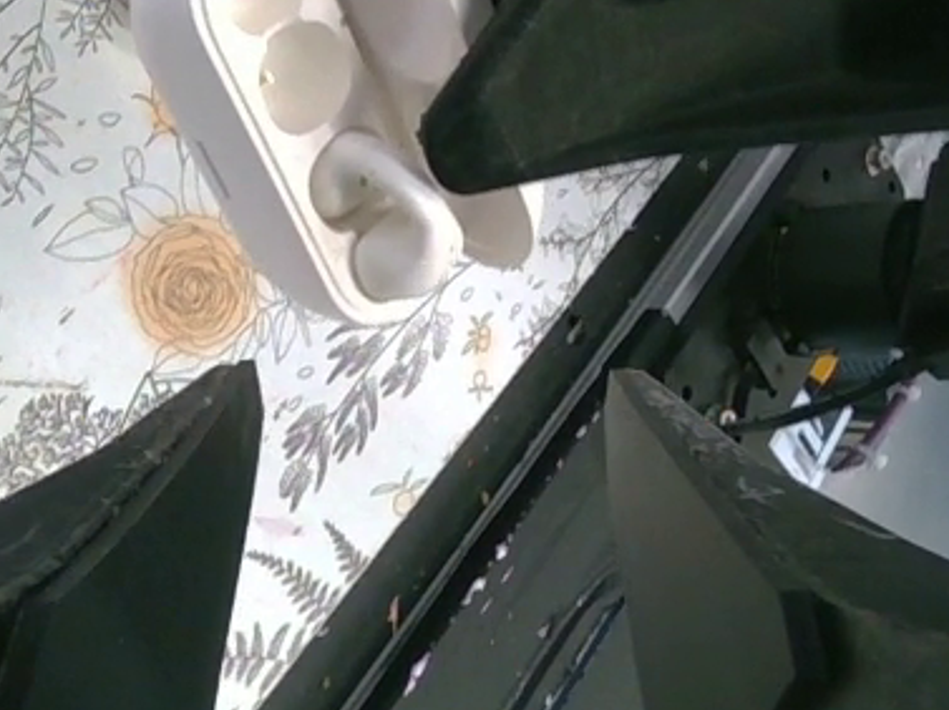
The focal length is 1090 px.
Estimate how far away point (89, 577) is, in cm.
8.1
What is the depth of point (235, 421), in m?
0.14
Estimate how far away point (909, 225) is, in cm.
42.2
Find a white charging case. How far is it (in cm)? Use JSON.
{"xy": [308, 18], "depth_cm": 14.9}
